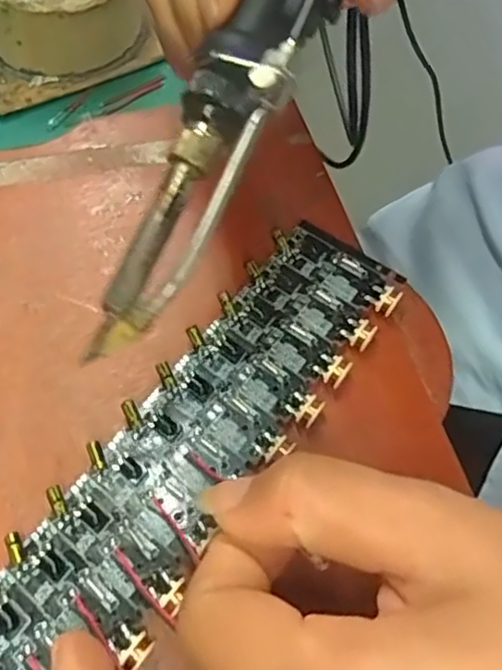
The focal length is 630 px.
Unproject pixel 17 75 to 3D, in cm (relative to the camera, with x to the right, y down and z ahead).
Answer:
(-11.9, -13.2, 29.3)

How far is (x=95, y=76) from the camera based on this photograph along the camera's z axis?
0.983 ft

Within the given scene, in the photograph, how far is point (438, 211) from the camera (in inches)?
15.61

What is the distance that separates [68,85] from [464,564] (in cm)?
26.5

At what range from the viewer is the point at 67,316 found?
21.0 centimetres

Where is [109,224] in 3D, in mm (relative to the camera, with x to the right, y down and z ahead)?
(-53, -42, 225)

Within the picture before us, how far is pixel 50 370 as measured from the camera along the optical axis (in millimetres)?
201

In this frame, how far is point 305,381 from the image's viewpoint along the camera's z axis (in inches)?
8.09

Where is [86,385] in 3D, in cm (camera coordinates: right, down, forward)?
(-5.4, 1.4, 20.2)

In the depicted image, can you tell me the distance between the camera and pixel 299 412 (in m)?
0.198

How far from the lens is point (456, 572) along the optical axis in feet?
0.474

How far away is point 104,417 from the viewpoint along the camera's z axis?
0.199 m

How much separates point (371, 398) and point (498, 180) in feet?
0.776

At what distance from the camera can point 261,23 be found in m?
0.158
